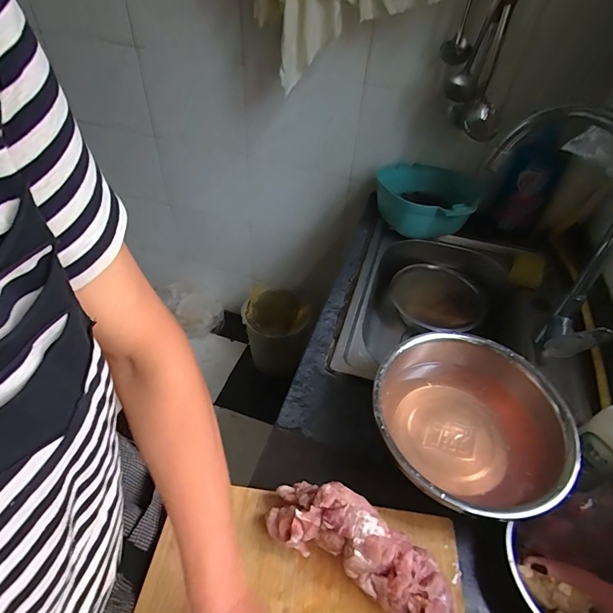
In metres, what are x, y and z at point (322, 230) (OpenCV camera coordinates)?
(0.053, -0.255, 1.263)

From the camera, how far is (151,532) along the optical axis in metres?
0.454

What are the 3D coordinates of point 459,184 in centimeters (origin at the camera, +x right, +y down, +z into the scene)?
(39.7, -31.7, 97.1)

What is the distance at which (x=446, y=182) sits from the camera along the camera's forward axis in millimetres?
972

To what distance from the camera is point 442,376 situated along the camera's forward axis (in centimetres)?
59.8

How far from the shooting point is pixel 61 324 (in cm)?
19.8

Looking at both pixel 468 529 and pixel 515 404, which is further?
pixel 515 404

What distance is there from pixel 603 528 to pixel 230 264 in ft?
4.336

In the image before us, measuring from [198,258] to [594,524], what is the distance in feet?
4.614

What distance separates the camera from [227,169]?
4.088 feet

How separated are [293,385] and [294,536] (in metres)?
0.247

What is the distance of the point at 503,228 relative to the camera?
97.5cm

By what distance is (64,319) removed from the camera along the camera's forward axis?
19.9 centimetres

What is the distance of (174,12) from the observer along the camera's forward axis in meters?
0.930

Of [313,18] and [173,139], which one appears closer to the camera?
[313,18]

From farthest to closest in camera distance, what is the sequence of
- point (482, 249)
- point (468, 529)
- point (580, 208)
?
point (482, 249), point (580, 208), point (468, 529)

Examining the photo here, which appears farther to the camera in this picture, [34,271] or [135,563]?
[135,563]

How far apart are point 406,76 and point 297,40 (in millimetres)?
242

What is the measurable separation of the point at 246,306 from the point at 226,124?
57.5 centimetres

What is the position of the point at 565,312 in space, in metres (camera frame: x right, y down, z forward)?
(0.448, 0.010, 0.648)

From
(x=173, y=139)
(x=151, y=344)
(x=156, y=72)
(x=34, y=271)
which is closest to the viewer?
(x=34, y=271)

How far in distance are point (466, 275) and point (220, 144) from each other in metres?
0.839

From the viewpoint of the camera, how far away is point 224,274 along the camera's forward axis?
1529 mm
